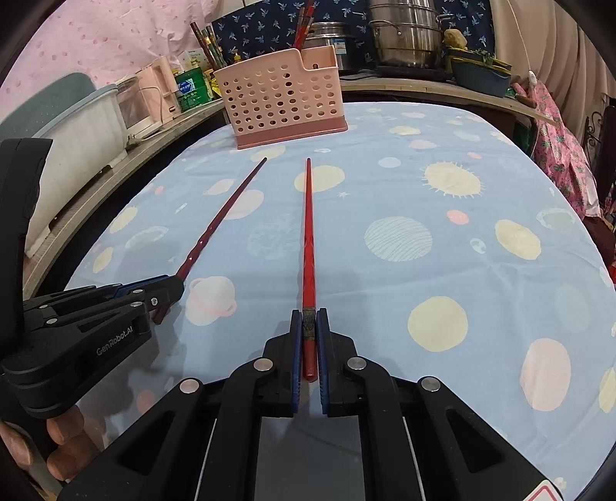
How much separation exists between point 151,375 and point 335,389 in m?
0.133

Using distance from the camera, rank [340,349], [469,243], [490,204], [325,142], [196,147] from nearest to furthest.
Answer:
[340,349], [469,243], [490,204], [325,142], [196,147]

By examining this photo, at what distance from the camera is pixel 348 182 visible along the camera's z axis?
0.220 m

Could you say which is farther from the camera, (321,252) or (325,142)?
(325,142)

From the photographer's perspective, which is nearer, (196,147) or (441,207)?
(441,207)

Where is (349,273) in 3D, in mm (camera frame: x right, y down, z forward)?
(25, 9, 151)

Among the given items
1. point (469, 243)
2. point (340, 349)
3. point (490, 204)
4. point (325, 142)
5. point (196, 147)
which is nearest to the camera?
point (340, 349)

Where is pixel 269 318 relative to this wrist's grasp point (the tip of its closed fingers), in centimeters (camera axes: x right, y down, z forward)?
(-2.5, -0.1, 0.9)

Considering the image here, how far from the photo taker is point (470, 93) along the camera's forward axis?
455 mm

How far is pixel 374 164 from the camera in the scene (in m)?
0.238

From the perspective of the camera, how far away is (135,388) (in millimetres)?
114

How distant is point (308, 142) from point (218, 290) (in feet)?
0.809

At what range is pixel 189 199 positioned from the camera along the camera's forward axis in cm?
27.0

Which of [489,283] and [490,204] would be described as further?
[490,204]

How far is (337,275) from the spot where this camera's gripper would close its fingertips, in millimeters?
38

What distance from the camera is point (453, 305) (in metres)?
0.118

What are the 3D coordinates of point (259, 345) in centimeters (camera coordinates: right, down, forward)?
(-2.8, 4.9, 12.8)

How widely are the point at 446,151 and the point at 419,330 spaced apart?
0.238 metres

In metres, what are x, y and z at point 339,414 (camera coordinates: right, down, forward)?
(0.009, 0.047, 0.061)

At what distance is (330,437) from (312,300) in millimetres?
78

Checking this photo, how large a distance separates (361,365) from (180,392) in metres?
0.058

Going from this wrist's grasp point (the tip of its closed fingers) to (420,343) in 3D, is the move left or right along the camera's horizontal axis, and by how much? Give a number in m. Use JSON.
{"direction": "right", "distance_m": 0.057}

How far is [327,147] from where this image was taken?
28.6 centimetres

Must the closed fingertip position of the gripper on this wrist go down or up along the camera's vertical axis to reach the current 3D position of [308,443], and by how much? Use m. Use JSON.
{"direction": "down", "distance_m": 0.049}

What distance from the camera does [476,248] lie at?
0.457 feet

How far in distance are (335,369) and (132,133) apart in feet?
2.508

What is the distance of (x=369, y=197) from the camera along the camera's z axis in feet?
0.654
